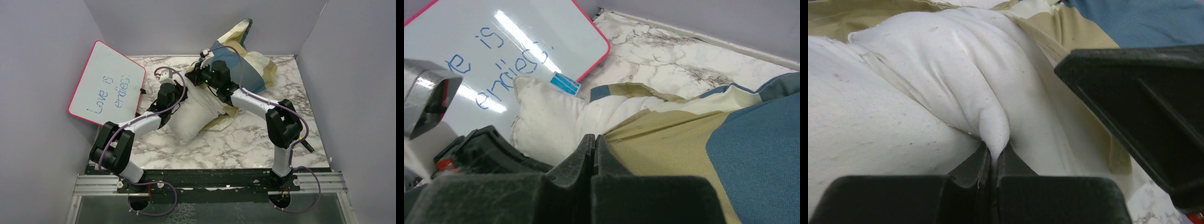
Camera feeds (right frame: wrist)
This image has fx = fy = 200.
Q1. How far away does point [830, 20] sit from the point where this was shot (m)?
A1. The depth is 0.241 meters.

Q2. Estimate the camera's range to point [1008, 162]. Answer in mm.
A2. Its depth is about 93 millimeters.

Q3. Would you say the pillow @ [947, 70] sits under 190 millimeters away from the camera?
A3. yep

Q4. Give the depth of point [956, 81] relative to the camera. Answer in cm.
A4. The depth is 12.3 centimeters.

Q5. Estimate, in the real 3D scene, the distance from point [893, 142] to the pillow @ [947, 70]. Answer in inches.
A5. Around 2.0 inches, point to point.

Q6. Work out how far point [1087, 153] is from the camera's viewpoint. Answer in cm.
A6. It's about 14.6 centimeters away.

